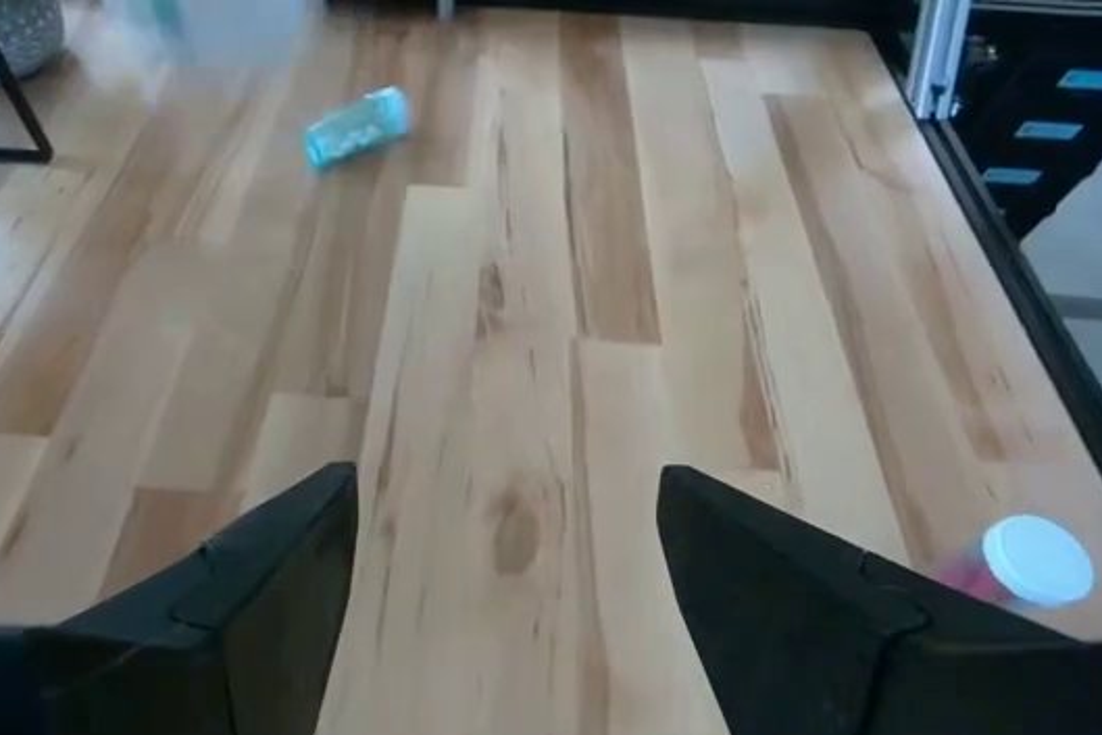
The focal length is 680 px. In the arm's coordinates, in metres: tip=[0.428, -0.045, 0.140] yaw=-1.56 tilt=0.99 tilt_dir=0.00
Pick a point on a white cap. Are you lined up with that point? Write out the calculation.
White cap: pixel (1036, 559)
Where the gripper would land if it went straight down: (483, 701)
Gap right in the image: about 0.164 m
Gap up in the image: about 0.028 m
Image right, in the arm's axes = (cos(yaw), sin(yaw)) = (cos(-1.56), sin(-1.56)) = (0.011, -1.000)
Image up, in the arm's axes = (-sin(yaw), cos(yaw)) = (1.000, 0.011)
Move = gap right * image right + gap up * image up = 0.164 * (0.011, -1.000) + 0.028 * (1.000, 0.011) = (0.030, -0.164) m
New position = tip + move = (0.428, -0.045) + (0.030, -0.164) = (0.458, -0.209) m
Length of the move = sqrt(0.030^2 + (-0.164)^2) = 0.167 m
Lined up (within 0.02 m)? 0.167 >= 0.02, so no
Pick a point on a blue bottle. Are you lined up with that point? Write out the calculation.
Blue bottle: pixel (365, 123)
Where the gripper would land if it went straight down: (483, 701)
Gap right in the image: about -0.065 m
Gap up in the image: about 0.302 m
Image right, in the arm's axes = (cos(yaw), sin(yaw)) = (cos(-1.56), sin(-1.56)) = (0.011, -1.000)
Image up, in the arm's axes = (-sin(yaw), cos(yaw)) = (1.000, 0.011)
Move = gap right * image right + gap up * image up = -0.065 * (0.011, -1.000) + 0.302 * (1.000, 0.011) = (0.301, 0.068) m
New position = tip + move = (0.428, -0.045) + (0.301, 0.068) = (0.729, 0.023) m
Length of the move = sqrt(0.301^2 + 0.068^2) = 0.309 m
Lined up (within 0.02 m)? 0.309 >= 0.02, so no
